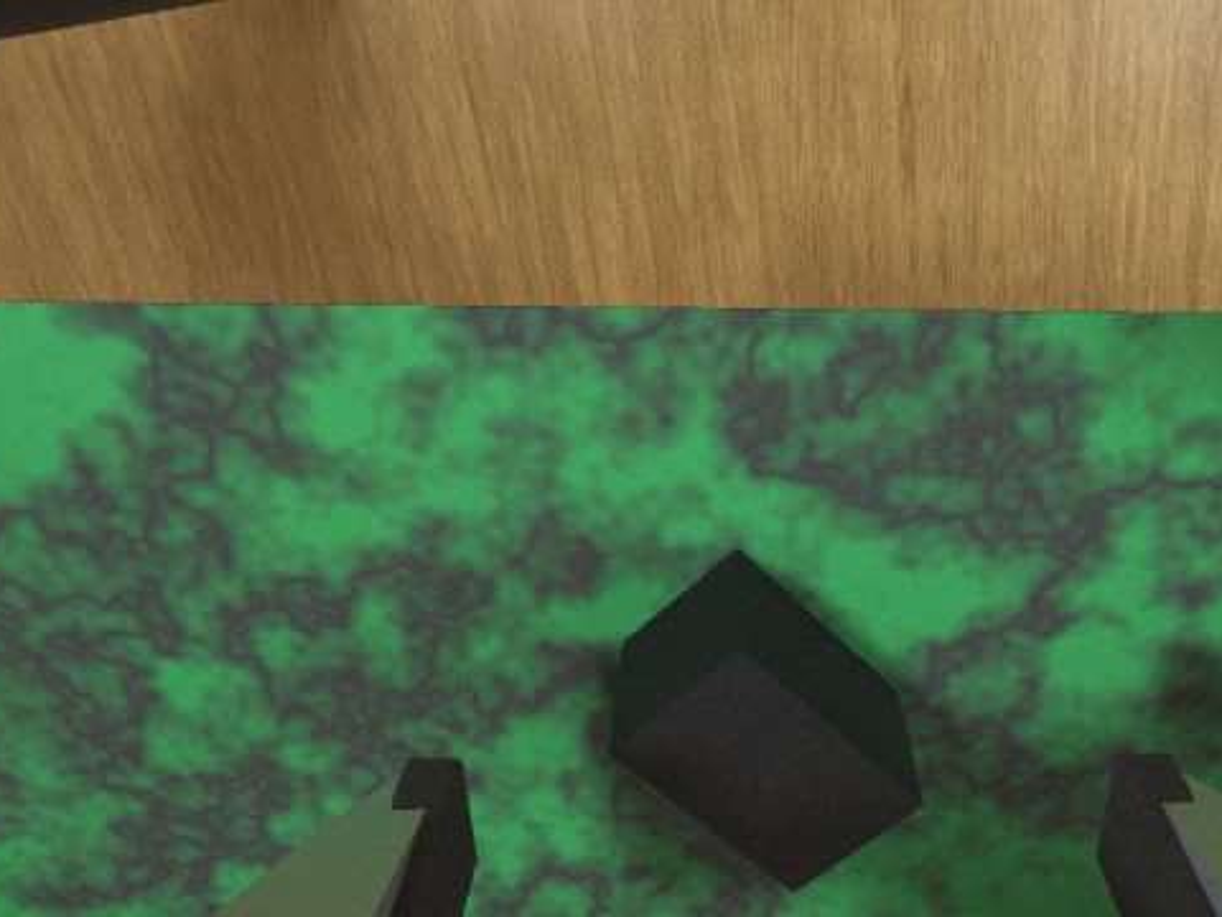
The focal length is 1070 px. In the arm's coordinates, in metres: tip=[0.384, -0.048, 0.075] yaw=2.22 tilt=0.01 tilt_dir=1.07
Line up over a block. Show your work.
Block: pixel (762, 724)
Where the gripper would land: (783, 735)
Gap right in the picture ≈ -0.002 m
Gap up in the picture ≈ 0.002 m
Picture right, in the arm's axes = (cos(yaw), sin(yaw)) = (cos(2.22), sin(2.22)) = (-0.605, 0.797)
Picture up, in the arm's axes = (-sin(yaw), cos(yaw)) = (-0.797, -0.605)
Move = gap right × picture right + gap up × picture up = -0.002 × (-0.605, 0.797) + 0.002 × (-0.797, -0.605) = (0.000, -0.003) m
Goal = tip + move = (0.384, -0.048) + (0.000, -0.003) = (0.384, -0.051) m
Length of the move = √(0.000² + (-0.003)²) = 0.003 m
Already lined up (within 0.02 m)? 0.003 < 0.02, so yes
